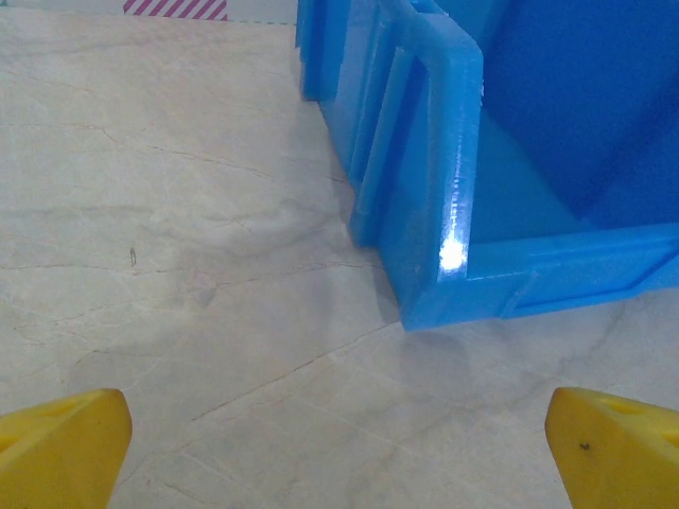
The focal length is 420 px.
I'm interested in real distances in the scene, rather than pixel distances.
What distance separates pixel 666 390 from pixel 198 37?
37.9 cm

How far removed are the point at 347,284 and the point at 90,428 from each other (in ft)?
0.425

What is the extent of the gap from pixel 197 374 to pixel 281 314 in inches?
1.66

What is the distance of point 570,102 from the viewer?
241mm

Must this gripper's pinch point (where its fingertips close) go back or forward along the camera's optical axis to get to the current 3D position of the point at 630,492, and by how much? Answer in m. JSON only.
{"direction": "back", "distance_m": 0.024}

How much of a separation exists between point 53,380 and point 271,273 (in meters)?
0.093

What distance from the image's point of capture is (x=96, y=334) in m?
0.163

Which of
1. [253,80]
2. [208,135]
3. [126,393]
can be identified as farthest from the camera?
[253,80]

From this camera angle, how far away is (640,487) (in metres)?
0.066

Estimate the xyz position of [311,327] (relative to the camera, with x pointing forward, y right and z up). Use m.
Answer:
(0.179, -0.009, -0.031)

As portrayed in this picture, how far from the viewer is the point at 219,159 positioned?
0.789 feet

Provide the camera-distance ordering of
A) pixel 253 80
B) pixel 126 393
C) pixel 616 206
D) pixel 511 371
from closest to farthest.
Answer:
pixel 126 393 < pixel 511 371 < pixel 616 206 < pixel 253 80

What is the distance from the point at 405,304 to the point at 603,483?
0.286ft

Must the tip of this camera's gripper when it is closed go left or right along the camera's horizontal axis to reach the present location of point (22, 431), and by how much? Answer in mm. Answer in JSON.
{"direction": "left", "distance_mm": 54}

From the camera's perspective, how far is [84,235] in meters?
0.193

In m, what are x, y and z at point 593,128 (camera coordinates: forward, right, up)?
(0.228, 0.144, 0.070)

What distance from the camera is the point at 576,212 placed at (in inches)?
9.62

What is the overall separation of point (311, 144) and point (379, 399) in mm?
164

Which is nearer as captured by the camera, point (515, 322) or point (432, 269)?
point (432, 269)

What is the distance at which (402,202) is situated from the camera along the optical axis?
165mm

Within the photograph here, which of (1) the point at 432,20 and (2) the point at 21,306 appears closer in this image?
(1) the point at 432,20

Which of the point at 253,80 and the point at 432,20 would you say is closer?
the point at 432,20

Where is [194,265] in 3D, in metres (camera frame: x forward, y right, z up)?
(0.191, -0.064, -0.004)

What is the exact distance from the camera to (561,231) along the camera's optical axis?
0.237m

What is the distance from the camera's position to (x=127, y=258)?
0.618 feet

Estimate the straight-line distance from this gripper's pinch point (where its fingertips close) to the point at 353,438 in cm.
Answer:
6.7

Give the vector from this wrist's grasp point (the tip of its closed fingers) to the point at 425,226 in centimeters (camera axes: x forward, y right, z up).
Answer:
(3.9, 2.9, 4.5)
